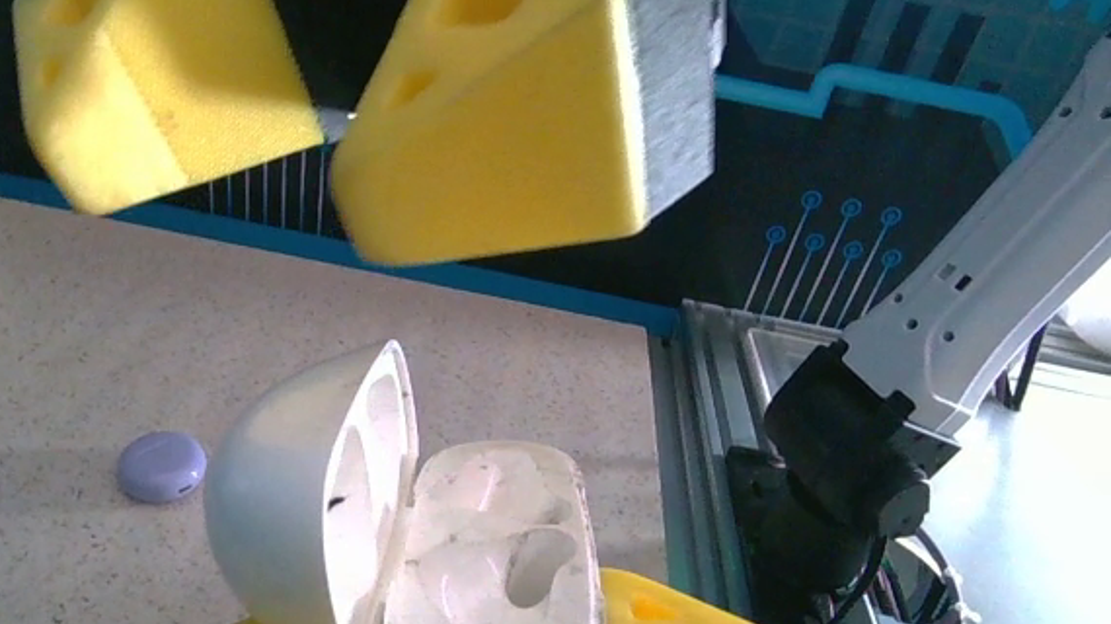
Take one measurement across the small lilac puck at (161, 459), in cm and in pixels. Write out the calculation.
Real size ≈ 4.4 cm
Edge pixels: (161, 431), (161, 502)
Size in the image = 502 − 431 = 71 px
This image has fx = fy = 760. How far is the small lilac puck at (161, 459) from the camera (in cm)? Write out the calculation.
Distance = focal length × real size / size in the image = 760 × 4.4 / 71 = 47.1 cm
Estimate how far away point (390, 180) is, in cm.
8.2
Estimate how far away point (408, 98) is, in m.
0.083
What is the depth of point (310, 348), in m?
0.594
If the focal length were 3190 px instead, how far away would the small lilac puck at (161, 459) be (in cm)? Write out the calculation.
Distance = focal length × real size / size in the image = 3190 × 4.4 / 71 = 197.7 cm
